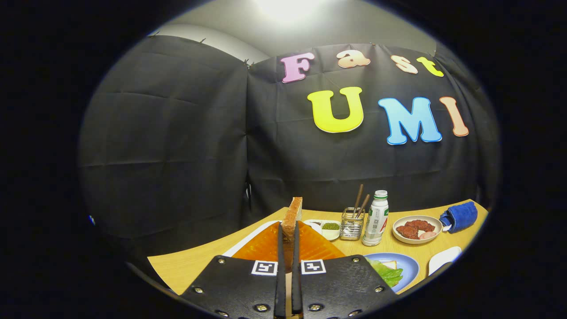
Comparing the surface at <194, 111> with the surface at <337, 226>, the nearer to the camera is the surface at <337, 226>.
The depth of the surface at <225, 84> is 32.1 inches.
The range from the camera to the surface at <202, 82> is 26.1 inches.
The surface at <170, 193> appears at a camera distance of 20.9 inches.
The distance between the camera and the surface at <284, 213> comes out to 26.8 inches.
